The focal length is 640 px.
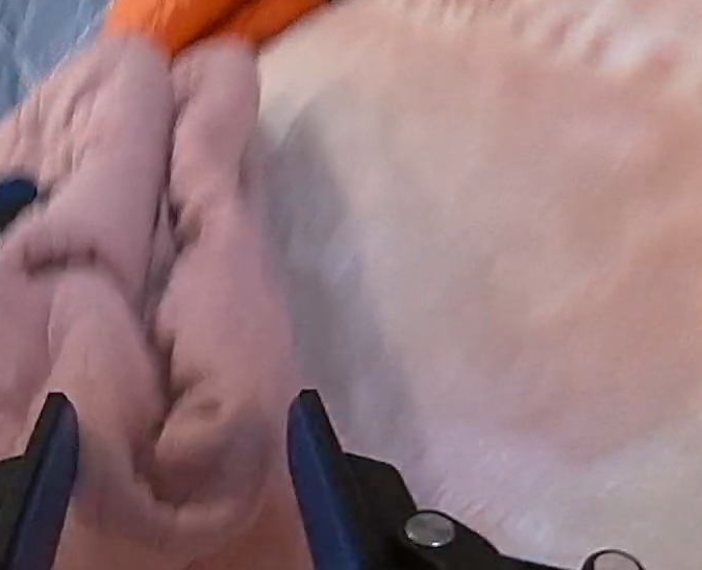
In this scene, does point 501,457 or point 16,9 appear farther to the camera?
point 16,9

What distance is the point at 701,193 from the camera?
0.162 metres

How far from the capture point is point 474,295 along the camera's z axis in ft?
0.673

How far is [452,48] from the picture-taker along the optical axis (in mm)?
272

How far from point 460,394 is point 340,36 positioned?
24.9 cm

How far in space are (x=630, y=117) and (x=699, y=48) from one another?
0.036 meters

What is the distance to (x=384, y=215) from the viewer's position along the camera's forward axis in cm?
25.4

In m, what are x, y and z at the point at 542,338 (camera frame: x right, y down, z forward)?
(0.056, 0.016, 0.182)

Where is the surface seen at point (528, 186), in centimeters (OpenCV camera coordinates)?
(6.0, -3.2, 20.8)

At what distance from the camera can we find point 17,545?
0.240 feet

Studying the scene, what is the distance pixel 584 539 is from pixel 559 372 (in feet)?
0.156

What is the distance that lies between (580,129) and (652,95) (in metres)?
0.028

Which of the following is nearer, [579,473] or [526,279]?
[579,473]

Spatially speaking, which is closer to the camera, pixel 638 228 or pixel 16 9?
pixel 638 228

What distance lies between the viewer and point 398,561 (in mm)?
81

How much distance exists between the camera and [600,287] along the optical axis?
0.577 ft

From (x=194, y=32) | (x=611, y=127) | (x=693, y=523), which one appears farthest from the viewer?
(x=194, y=32)

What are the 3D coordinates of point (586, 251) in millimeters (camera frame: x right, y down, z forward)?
(71, -9, 183)

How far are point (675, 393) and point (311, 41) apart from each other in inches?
12.45

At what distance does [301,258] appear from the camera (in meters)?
0.279

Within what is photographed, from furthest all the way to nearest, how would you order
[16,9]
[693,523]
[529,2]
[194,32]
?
[16,9] → [194,32] → [529,2] → [693,523]

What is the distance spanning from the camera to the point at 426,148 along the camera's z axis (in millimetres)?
253

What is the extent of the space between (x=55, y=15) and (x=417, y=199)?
3.507ft
